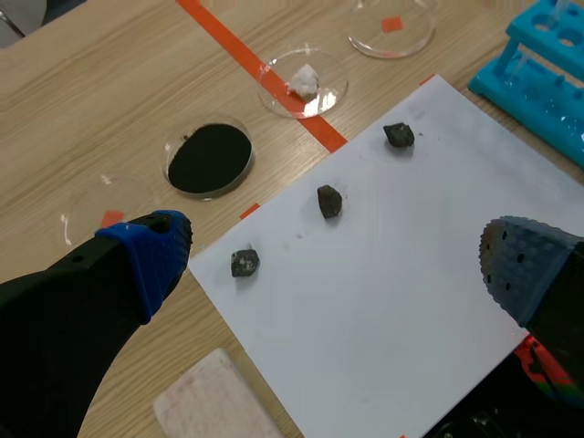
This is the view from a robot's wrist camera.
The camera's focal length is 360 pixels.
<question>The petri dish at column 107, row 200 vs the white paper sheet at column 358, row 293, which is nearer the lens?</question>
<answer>the white paper sheet</answer>
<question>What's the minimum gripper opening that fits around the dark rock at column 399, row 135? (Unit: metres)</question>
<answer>0.022 meters</answer>
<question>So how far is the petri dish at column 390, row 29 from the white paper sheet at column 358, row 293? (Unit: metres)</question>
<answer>0.286 meters</answer>
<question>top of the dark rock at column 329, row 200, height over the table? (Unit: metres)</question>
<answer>0.019 meters</answer>
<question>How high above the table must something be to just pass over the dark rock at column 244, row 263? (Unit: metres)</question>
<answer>0.024 meters</answer>
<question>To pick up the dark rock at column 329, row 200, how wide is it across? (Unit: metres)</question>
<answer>0.019 meters</answer>
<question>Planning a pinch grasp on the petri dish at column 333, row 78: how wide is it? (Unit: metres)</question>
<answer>0.092 meters</answer>
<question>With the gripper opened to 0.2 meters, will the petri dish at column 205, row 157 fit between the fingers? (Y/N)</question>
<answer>Y</answer>
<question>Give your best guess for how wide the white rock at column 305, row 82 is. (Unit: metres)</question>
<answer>0.028 meters</answer>
